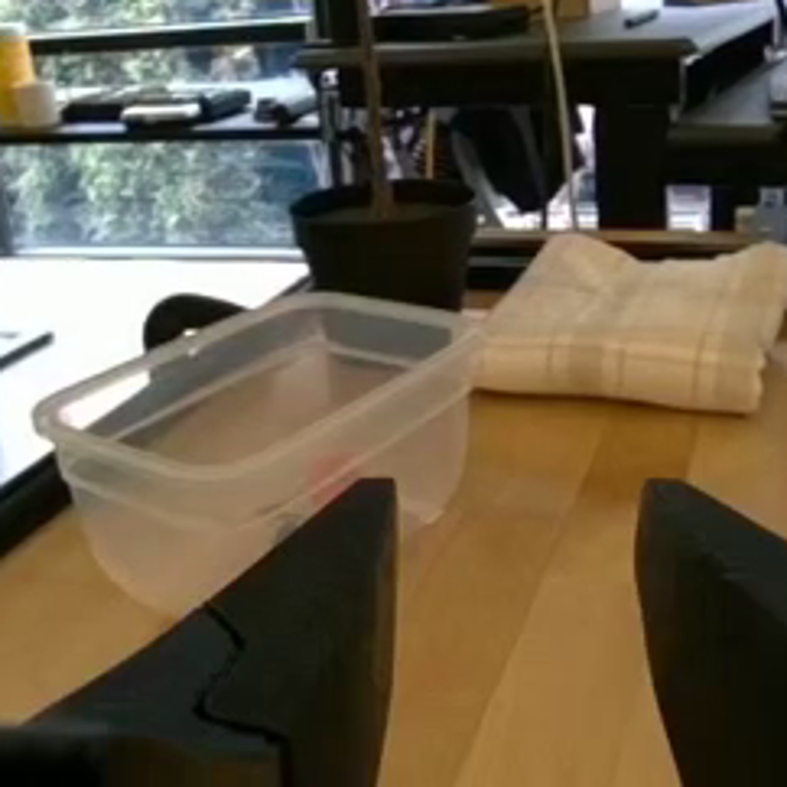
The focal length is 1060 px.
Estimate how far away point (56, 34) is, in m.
3.58
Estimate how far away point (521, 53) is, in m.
1.10
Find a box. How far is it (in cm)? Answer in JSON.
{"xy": [294, 382], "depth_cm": 52.1}
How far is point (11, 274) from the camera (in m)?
3.83
